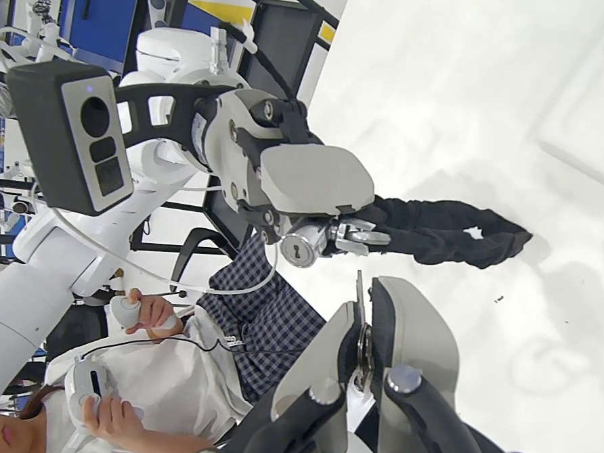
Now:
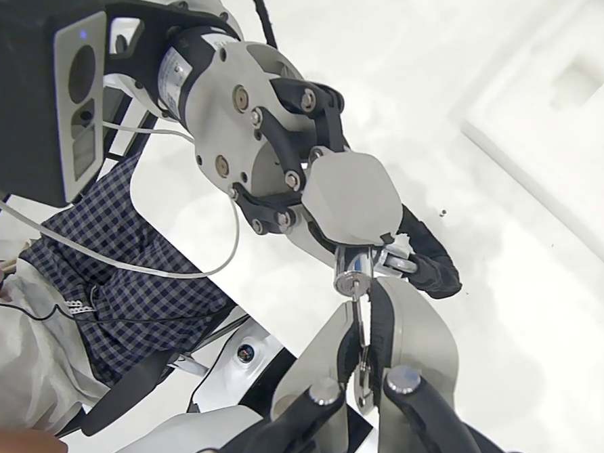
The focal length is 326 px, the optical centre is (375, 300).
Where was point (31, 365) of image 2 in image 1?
[199, 386]
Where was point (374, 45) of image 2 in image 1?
[446, 87]
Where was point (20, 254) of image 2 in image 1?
[197, 301]
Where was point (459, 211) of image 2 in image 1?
[549, 234]
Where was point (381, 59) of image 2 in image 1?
[454, 98]
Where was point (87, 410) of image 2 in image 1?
[237, 425]
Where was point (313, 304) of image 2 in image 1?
hidden
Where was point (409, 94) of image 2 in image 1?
[483, 125]
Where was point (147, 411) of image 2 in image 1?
hidden
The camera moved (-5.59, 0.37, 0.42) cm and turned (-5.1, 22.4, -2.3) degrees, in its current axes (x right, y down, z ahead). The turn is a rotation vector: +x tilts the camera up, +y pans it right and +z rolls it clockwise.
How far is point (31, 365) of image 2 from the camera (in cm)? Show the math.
In image 1: (199, 386)
Lens distortion: too large to triangulate
Depth ≈ 55.0 cm
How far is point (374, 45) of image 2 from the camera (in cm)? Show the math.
In image 1: (446, 87)
Lens distortion: too large to triangulate
Depth ≈ 40.5 cm
